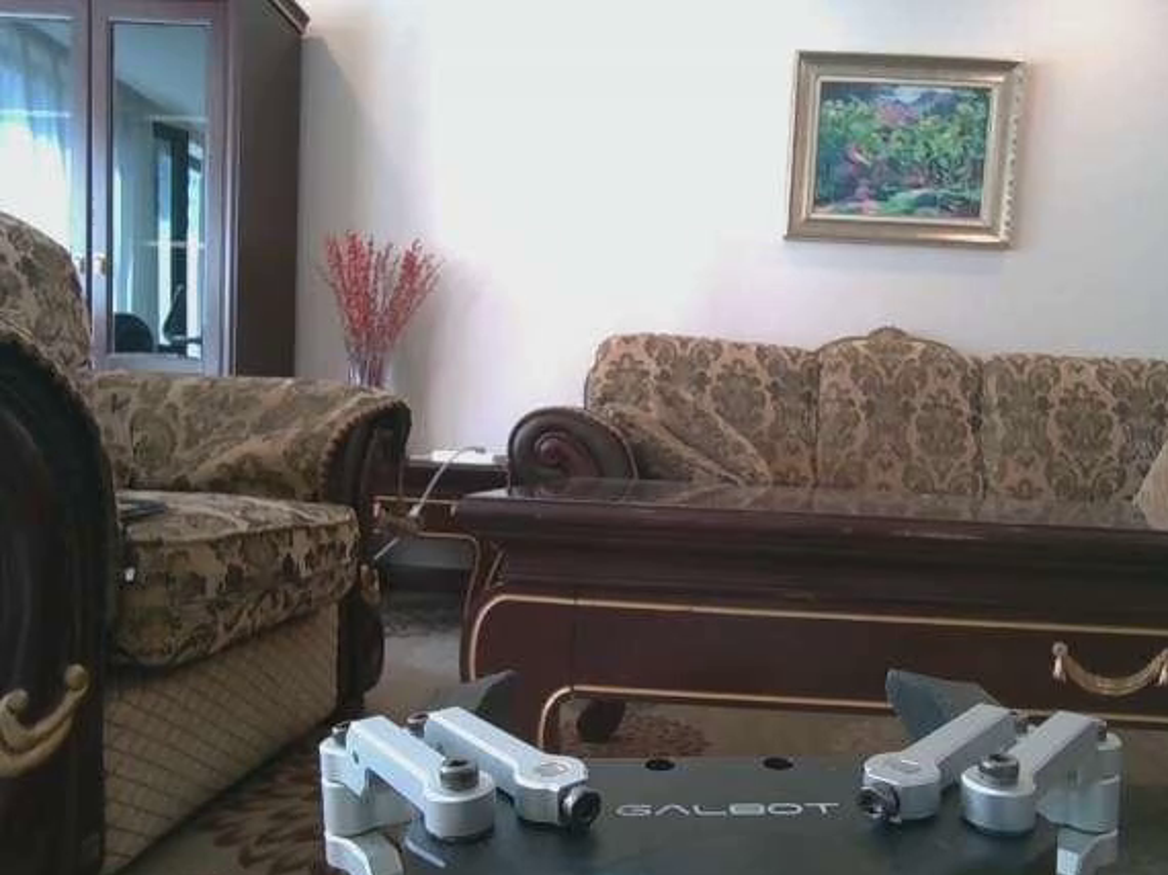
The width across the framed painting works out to 2.5 ft.
